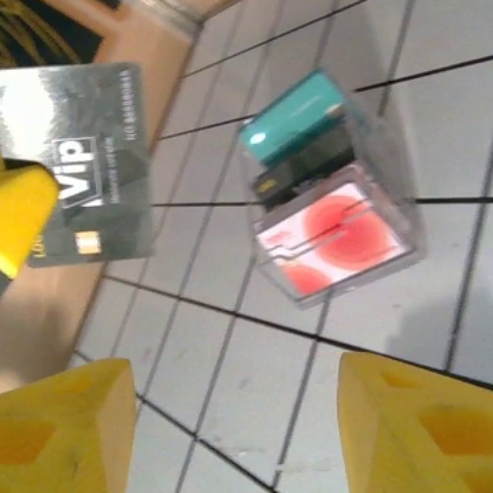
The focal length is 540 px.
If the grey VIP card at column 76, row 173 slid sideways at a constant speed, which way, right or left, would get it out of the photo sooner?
Left.
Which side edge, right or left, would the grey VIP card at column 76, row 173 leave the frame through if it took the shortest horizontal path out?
Left.
